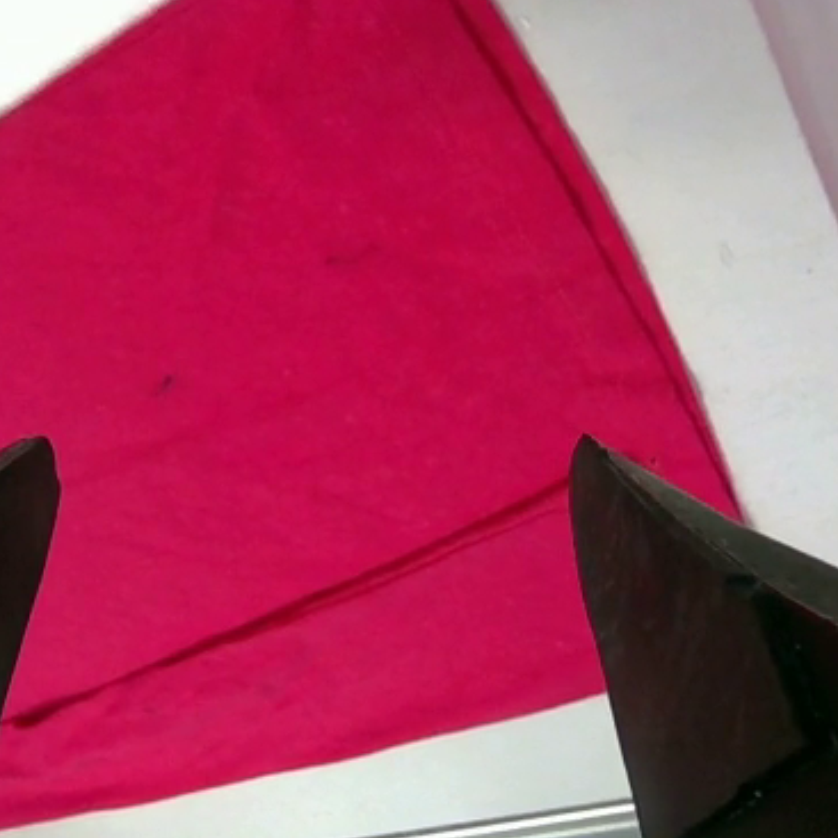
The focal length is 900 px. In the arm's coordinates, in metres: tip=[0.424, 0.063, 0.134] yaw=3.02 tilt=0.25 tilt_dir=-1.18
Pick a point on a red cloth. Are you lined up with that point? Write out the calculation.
Red cloth: pixel (293, 263)
Where the gripper would land: (379, 152)
Offset right in the picture ≈ -0.025 m
Offset up in the picture ≈ -0.037 m
Picture right, in the arm's axes = (cos(yaw), sin(yaw)) = (cos(3.02), sin(3.02)) = (-0.993, 0.121)
Picture up, in the arm's axes = (-sin(yaw), cos(yaw)) = (-0.121, -0.993)
Move = offset right × picture right + offset up × picture up = -0.025 × (-0.993, 0.121) + (-0.037) × (-0.121, -0.993) = (0.029, 0.034) m
Goal = tip + move = (0.424, 0.063) + (0.029, 0.034) = (0.453, 0.097) m
Distance to move = √(0.029² + 0.034²) = 0.045 m
Lined up (within 0.02 m)? 0.045 ≥ 0.02, so no
